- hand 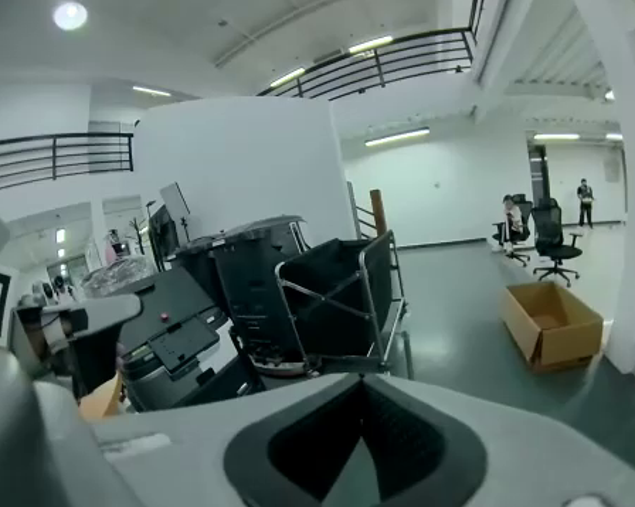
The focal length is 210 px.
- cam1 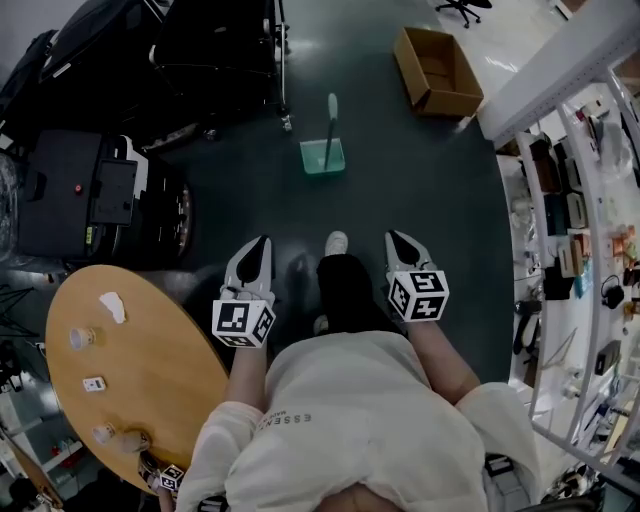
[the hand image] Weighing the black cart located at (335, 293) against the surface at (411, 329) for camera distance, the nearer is the black cart located at (335, 293).
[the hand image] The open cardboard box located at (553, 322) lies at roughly 0.88 meters from the camera.
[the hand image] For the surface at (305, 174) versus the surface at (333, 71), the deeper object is the surface at (333, 71).
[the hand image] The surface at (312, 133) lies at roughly 1.78 meters from the camera.
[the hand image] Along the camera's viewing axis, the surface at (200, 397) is 0.77 meters out.
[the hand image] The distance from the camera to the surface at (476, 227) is 3.41 meters.
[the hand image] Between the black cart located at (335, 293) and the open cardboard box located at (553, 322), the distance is 1.56 meters.
